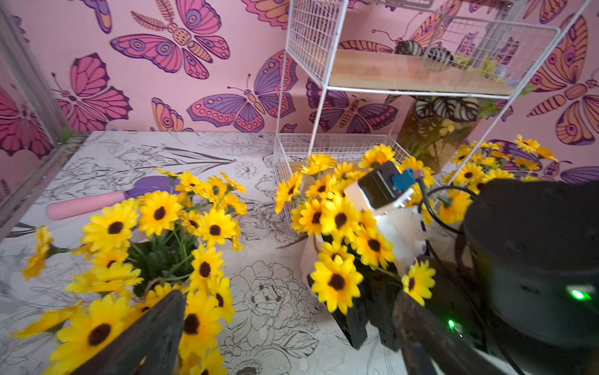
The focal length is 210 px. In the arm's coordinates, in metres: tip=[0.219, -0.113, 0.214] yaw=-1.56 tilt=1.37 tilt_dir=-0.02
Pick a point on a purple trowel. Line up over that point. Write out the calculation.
Purple trowel: pixel (61, 210)
Where the gripper would land: below the picture
Error right in the picture ≈ -0.336 m
Error up in the picture ≈ 0.191 m
Picture right, in the arm's axes = (cos(yaw), sin(yaw)) = (cos(-1.56), sin(-1.56)) = (0.011, -1.000)
Picture up, in the arm's axes = (-sin(yaw), cos(yaw)) = (1.000, 0.011)
Move = error right * picture right + error up * picture up = -0.336 * (0.011, -1.000) + 0.191 * (1.000, 0.011) = (0.187, 0.338) m
New position = tip + move = (0.219, -0.113) + (0.187, 0.338) = (0.406, 0.225) m
Distance to move = sqrt(0.187^2 + 0.338^2) = 0.386 m
Already lined up (within 0.02 m)? 0.386 >= 0.02, so no
